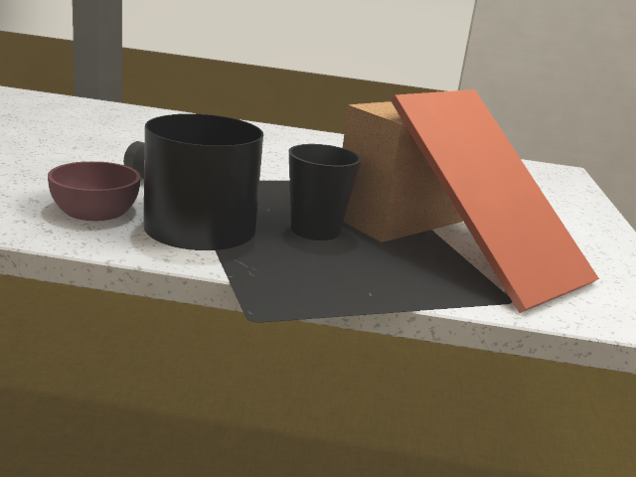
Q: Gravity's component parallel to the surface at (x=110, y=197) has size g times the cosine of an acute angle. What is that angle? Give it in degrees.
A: approximately 5 degrees
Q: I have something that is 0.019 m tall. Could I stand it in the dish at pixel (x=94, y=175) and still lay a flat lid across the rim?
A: yep
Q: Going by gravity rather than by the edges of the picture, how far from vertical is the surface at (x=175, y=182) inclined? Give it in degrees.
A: approximately 0 degrees
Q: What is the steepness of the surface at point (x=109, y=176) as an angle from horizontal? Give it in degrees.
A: approximately 79 degrees
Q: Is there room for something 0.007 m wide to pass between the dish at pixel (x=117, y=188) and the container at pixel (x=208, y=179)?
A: yep
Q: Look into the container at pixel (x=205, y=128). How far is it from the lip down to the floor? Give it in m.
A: approximately 0.103 m
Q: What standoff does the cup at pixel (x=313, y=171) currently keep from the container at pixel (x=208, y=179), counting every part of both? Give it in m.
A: approximately 0.028 m
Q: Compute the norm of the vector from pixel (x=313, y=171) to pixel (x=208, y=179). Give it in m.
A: approximately 0.109 m
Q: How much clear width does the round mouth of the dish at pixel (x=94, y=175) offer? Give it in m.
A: approximately 0.086 m
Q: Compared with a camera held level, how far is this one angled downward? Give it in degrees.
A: approximately 23 degrees
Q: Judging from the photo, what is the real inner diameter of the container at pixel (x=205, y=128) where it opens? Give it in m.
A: approximately 0.113 m
